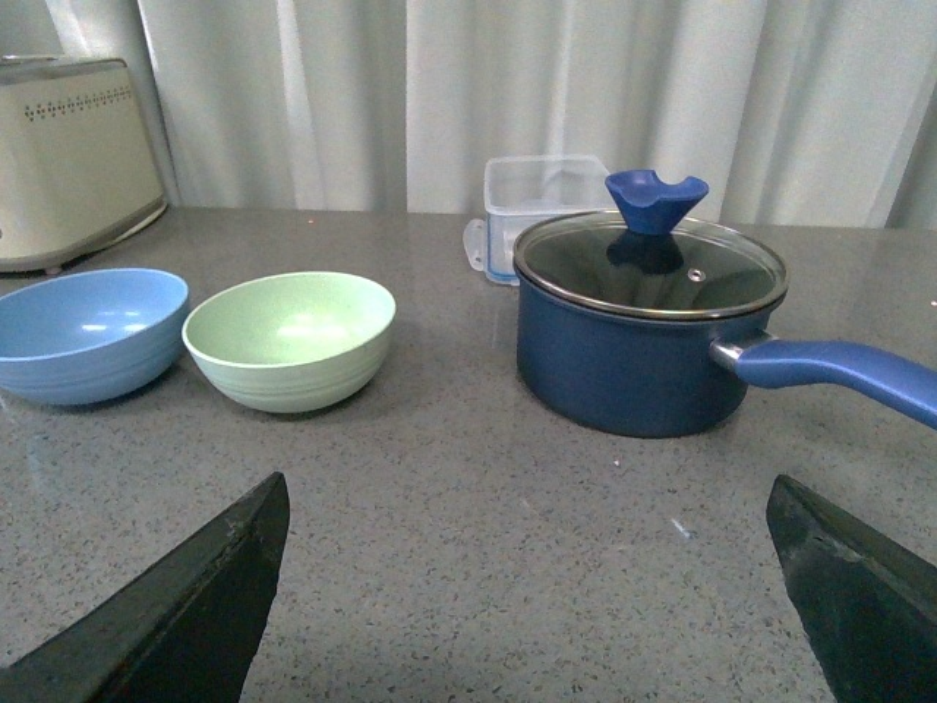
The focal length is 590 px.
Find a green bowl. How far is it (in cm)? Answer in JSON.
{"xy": [287, 343], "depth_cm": 43.4}
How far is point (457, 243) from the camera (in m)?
0.66
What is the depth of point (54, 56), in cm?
68.1
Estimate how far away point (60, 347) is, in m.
0.43
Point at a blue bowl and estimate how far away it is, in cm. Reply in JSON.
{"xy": [79, 333], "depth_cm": 44.1}
